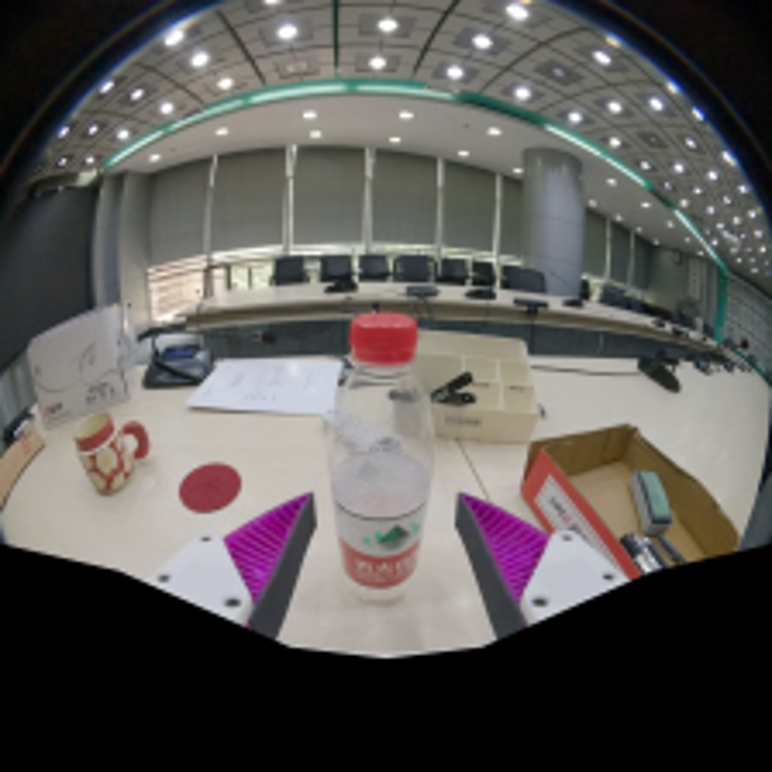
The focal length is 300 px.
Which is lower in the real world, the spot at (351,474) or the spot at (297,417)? spot at (297,417)
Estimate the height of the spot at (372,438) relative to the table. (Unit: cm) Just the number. 17.5
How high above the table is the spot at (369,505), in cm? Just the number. 13.8
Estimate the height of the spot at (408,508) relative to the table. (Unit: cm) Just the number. 13.3
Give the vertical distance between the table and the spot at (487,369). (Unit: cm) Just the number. 8.2
